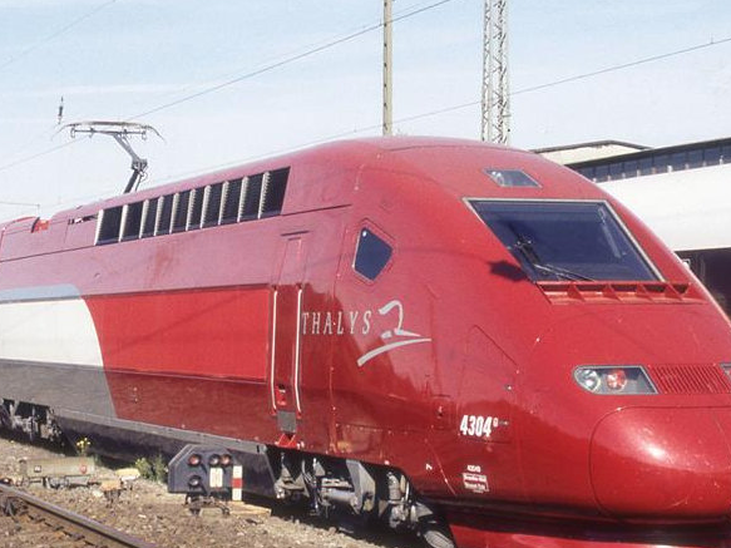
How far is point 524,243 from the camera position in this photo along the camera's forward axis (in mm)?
8856

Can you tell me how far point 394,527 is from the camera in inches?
373

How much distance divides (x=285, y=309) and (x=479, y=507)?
2.74m

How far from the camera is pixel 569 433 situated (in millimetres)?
7692

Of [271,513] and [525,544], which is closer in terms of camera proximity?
[525,544]

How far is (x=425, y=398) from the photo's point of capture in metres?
8.71

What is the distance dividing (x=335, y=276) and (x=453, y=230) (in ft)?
4.21

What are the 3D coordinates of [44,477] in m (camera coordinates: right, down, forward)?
(-3.56, 2.25, 13.69)

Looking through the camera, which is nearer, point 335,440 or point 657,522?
point 657,522

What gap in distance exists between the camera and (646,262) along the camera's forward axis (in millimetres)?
9145

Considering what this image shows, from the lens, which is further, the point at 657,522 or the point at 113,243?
the point at 113,243

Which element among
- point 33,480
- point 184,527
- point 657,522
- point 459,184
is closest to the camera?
point 657,522

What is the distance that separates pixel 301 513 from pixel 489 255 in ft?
13.4

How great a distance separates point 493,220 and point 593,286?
0.92 meters

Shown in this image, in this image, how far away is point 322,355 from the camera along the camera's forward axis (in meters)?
9.85

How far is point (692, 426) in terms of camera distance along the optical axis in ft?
25.0

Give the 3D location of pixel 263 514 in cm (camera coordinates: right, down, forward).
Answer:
(-92, 218, 1124)

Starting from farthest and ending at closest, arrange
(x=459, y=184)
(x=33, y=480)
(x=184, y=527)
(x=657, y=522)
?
(x=33, y=480), (x=184, y=527), (x=459, y=184), (x=657, y=522)

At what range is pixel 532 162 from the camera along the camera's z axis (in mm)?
10159

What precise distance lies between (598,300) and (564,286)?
24 cm

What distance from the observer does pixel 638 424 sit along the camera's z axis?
24.8 feet

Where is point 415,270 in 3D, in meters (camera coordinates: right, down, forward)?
(0.36, -0.03, 9.00)

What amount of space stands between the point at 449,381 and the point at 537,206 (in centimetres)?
167
